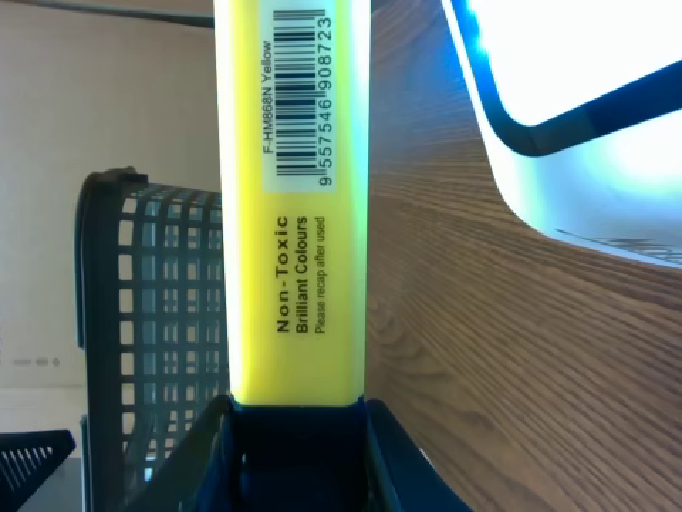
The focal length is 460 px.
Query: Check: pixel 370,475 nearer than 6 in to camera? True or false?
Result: true
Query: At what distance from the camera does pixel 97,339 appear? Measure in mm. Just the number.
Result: 461
